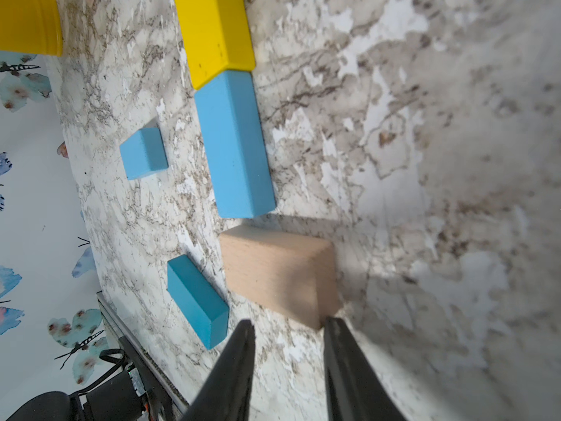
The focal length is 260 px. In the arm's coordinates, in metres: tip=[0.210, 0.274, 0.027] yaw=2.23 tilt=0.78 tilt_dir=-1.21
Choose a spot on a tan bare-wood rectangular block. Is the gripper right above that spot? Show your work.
Tan bare-wood rectangular block: at (279, 275)
Spot straight below the gripper: (299, 323)
Gap right in the image: about -0.010 m
Gap up in the image: about 0.017 m
Image right, in the arm's axes = (cos(yaw), sin(yaw)) = (cos(2.23), sin(2.23)) = (-0.612, 0.790)
Image up, in the arm's axes = (-sin(yaw), cos(yaw)) = (-0.790, -0.612)
Move = gap right * image right + gap up * image up = -0.010 * (-0.612, 0.790) + 0.017 * (-0.790, -0.612) = (-0.007, -0.018) m
Goal = tip + move = (0.210, 0.274) + (-0.007, -0.018) = (0.203, 0.256) m
Length of the move = sqrt((-0.007)^2 + (-0.018)^2) = 0.019 m
Lined up (within 0.02 m)? 0.019 < 0.02, so yes
